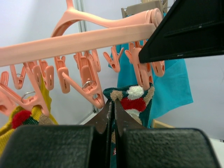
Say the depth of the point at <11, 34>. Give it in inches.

17.4 inches

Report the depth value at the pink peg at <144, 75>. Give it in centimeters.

16.0 centimeters

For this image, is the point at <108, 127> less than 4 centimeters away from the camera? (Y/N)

N

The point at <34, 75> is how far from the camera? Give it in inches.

5.4 inches

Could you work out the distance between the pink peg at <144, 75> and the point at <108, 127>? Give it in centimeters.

9.8 centimeters

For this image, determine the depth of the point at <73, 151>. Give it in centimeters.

3.1 centimeters

